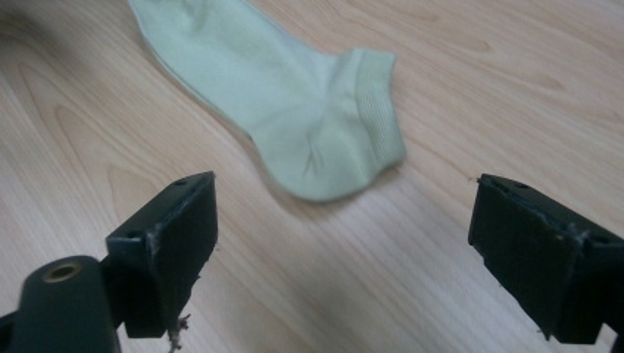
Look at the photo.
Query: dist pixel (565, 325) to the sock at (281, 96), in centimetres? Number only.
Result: 15.8
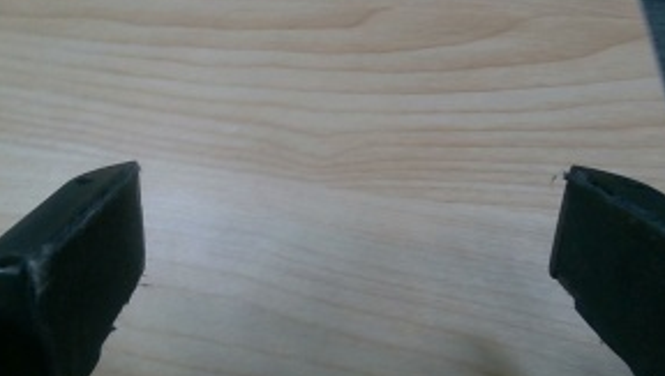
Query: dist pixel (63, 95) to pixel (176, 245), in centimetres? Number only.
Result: 8.2
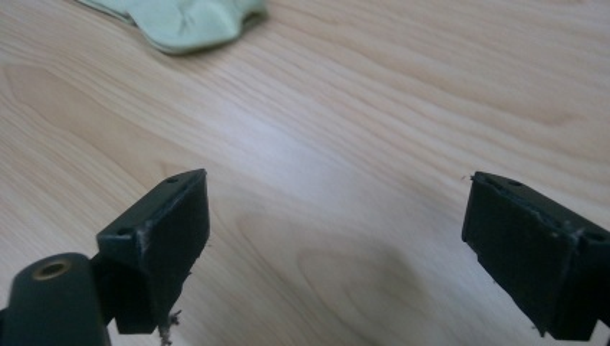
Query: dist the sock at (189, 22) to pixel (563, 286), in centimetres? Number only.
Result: 20.0
